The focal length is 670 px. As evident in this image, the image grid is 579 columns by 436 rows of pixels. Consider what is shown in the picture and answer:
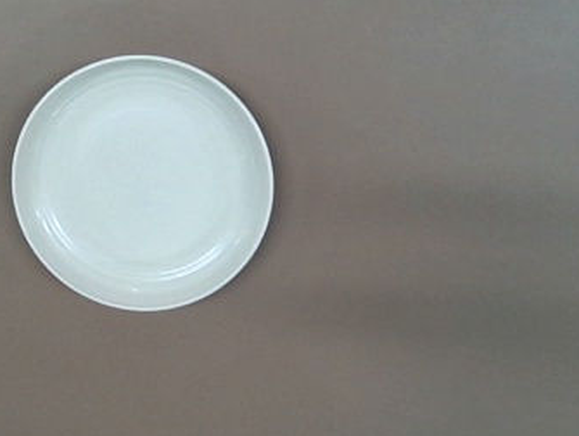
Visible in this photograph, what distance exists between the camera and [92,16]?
0.48 m

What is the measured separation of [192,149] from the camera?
0.51m

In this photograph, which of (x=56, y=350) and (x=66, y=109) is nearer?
(x=66, y=109)

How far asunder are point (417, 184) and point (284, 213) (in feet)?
0.35

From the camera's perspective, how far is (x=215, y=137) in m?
0.51

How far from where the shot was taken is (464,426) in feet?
2.00

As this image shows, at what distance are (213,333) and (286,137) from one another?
17.5cm

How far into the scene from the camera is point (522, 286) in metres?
0.58

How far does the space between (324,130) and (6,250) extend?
27.5cm

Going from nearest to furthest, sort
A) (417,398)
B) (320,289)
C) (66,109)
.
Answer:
(66,109)
(320,289)
(417,398)

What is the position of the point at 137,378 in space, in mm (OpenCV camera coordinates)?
(-132, 139, 568)

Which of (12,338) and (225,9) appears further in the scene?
(12,338)

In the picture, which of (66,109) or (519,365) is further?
(519,365)

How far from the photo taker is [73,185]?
1.673 ft

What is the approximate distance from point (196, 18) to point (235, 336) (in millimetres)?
260

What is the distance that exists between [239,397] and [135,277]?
143 millimetres

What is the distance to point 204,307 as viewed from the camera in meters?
0.56

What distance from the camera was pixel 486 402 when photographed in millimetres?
604

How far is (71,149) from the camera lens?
500 millimetres

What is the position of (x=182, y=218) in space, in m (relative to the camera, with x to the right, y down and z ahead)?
(-0.086, 0.001, 0.528)

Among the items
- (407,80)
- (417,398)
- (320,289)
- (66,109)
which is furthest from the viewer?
(417,398)

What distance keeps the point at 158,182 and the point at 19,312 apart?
16.7 centimetres

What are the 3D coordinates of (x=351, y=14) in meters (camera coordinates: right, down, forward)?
(0.044, -0.149, 0.503)
